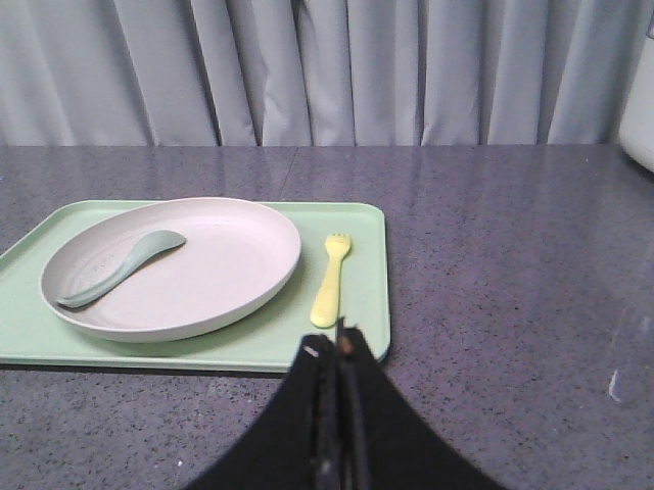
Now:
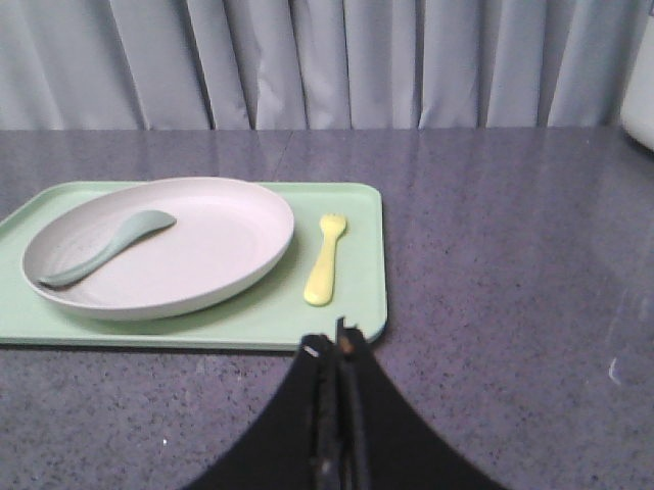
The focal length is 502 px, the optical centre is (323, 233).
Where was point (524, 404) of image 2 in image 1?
[521, 429]
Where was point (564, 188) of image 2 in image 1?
[563, 208]
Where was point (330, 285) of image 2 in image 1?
[335, 307]
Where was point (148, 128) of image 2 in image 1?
[157, 144]
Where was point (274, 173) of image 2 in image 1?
[280, 191]
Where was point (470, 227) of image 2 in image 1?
[471, 248]
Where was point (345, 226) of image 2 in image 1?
[350, 246]
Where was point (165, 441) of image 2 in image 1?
[180, 463]
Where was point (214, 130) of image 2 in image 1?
[221, 146]
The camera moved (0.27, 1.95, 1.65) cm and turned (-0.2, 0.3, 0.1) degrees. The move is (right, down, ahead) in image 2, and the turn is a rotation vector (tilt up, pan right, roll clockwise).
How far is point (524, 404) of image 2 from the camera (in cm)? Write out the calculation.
Match in image 1: (521, 429)
Lens distortion: small
Corrected for the turn = (521, 429) rotated by (0.2, -0.3, -0.1) degrees = (518, 426)
Disparity in y = 426 − 404 = 22 px
Pixels from centre = 426 − 233 = 193 px
Depth = (focal length × move down − pixels from centre × move ahead) ÷ disparity = (502 × 1.95 − 193 × 1.65) ÷ 22 = (978.9 − 318.45) ÷ 22 = 660.45 ÷ 22 = 30.0 cm
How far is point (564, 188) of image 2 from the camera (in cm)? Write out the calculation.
Match in image 1: (563, 208)
Lens distortion: small
Corrected for the turn = (563, 208) rotated by (0.2, -0.3, -0.1) degrees = (560, 206)
Disparity in y = 206 − 188 = 18 px
Pixels from centre = 206 − 233 = -27 px
Depth = (focal length × move down − pixels from centre × move ahead) ÷ disparity = (502 × 1.95 − (-27) × 1.65) ÷ 18 = (978.9 − (-44.55)) ÷ 18 = 1023.45 ÷ 18 = 56.9 cm
